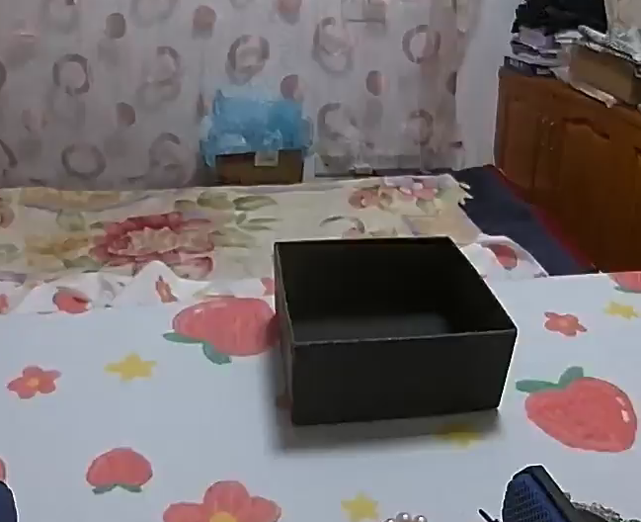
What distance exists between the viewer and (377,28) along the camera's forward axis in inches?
83.08

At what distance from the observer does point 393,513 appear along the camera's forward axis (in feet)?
0.91

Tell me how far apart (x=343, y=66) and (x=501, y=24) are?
2.229ft

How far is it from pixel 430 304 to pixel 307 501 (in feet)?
0.65

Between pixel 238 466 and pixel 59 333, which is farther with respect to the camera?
pixel 59 333

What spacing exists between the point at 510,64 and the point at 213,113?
117.5 cm

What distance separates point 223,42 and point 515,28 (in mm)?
1144

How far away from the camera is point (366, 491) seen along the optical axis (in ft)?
0.95

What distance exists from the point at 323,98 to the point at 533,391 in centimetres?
195.2

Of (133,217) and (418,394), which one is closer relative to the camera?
(418,394)

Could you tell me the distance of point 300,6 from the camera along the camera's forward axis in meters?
2.04

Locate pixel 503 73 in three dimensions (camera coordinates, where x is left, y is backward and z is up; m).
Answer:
(-0.736, -2.278, 0.749)

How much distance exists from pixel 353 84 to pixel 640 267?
119.1cm

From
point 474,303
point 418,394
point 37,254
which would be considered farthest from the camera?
point 37,254

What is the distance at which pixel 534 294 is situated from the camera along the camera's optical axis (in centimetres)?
47.9

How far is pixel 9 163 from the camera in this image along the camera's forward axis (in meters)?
2.00

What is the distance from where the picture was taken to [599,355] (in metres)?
0.40

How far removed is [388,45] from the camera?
214.3 centimetres

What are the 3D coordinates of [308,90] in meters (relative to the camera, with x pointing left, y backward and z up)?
(0.036, -2.172, 0.625)

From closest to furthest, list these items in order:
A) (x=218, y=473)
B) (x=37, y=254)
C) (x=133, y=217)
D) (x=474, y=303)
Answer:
(x=218, y=473) → (x=474, y=303) → (x=37, y=254) → (x=133, y=217)

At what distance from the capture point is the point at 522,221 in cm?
134.2

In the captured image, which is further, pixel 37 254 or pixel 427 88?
pixel 427 88

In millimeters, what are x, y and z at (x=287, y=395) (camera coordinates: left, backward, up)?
(18, -345, -78)
